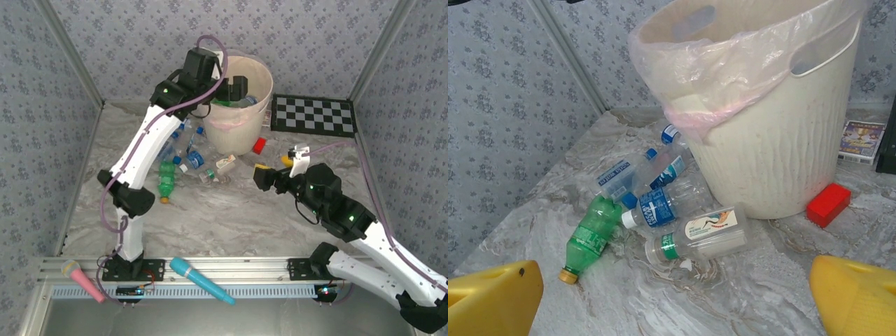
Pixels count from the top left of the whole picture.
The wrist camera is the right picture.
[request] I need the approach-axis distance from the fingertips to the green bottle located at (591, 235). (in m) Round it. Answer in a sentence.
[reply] The gripper's remaining advance to be level with the green bottle located at (591, 235) is 0.31 metres.
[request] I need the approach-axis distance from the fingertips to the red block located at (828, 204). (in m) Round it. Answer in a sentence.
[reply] The gripper's remaining advance to be level with the red block located at (828, 204) is 0.26 metres.
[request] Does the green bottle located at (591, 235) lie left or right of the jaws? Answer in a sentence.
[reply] To center on the green bottle located at (591, 235), the arm must translate left.
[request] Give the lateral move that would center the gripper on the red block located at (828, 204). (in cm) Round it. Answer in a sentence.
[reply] The lateral offset of the red block located at (828, 204) from the gripper fingertips is 22 centimetres right.
